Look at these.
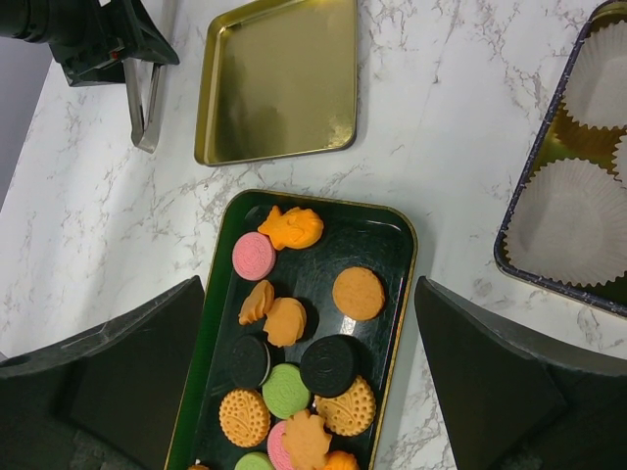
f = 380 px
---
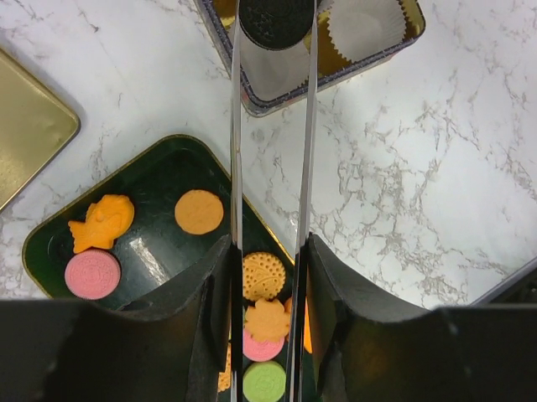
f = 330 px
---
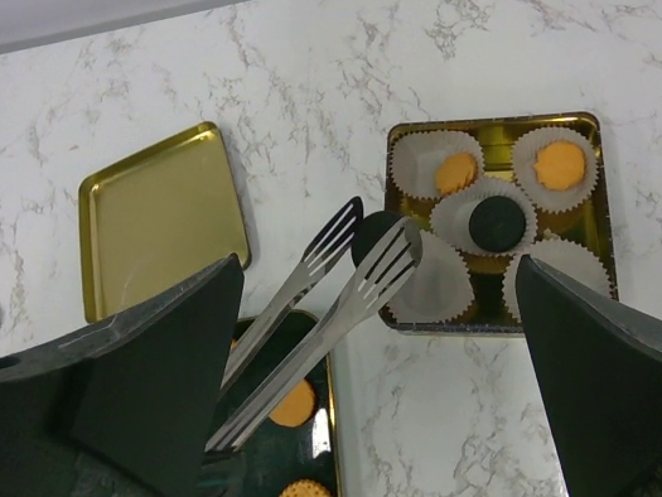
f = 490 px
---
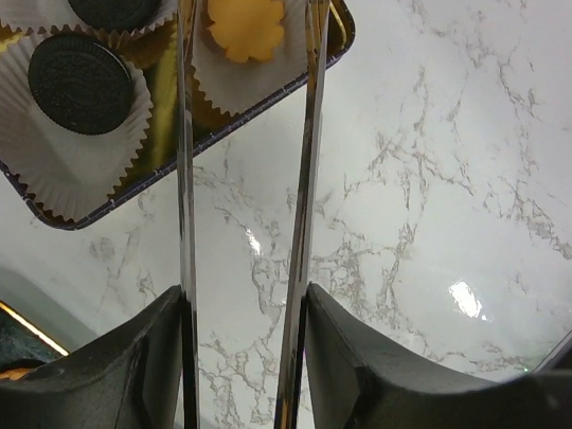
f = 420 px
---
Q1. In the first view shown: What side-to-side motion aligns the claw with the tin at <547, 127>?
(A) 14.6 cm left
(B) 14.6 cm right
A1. (B)

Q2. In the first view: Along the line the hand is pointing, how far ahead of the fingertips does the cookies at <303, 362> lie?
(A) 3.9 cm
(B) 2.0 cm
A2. (A)

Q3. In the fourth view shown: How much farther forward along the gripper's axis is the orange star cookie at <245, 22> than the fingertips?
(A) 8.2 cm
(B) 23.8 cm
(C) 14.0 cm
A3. (C)

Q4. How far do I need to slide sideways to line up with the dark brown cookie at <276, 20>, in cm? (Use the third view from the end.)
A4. 0.4 cm right

